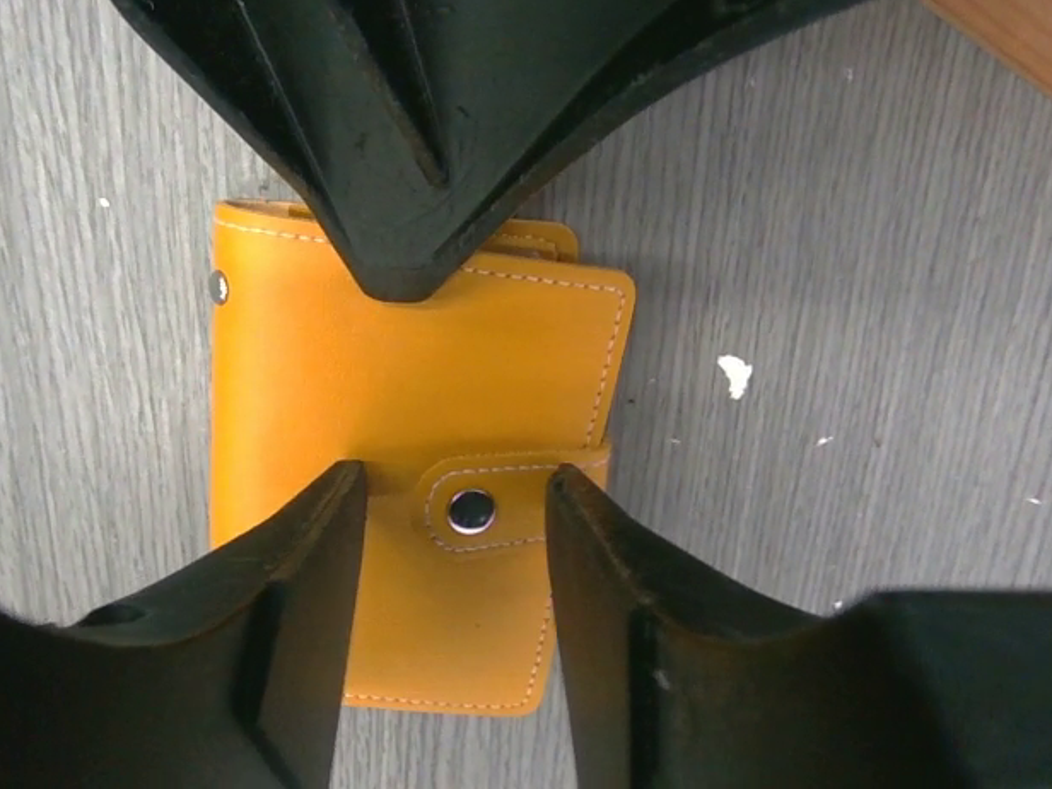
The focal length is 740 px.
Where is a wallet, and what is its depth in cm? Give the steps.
Pixel: (451, 388)
Edge pixels: (213, 446), (604, 475)
Span in the image = √((604 - 213)² + (475 - 446)²) = 392 px
Physical span ≈ 7.9 cm
Distance = focal length · physical span / span in the image = 740 · 7.9 / 392 = 14.9 cm
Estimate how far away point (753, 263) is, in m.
0.154
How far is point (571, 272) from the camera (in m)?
0.136
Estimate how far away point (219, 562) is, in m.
0.092
